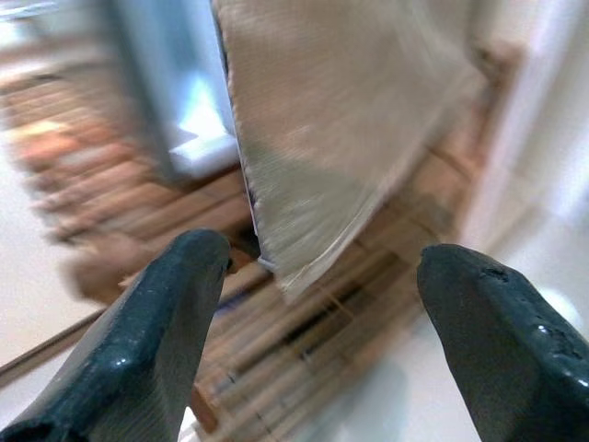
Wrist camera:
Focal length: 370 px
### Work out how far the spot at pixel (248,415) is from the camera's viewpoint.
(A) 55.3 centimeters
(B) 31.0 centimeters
A

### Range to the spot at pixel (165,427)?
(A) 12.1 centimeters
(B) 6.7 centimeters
B

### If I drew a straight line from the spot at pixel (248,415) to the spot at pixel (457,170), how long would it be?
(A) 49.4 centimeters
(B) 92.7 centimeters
A

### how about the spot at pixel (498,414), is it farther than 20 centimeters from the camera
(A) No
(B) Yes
A

